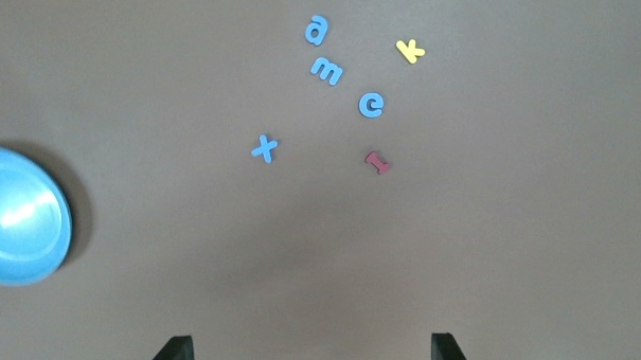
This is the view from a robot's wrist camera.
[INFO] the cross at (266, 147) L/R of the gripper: Left
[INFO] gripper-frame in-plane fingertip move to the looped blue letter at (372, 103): Right by 5.6 cm; up by 13.2 cm
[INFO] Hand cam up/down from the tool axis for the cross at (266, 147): Up
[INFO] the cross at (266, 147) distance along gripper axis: 39.8 cm
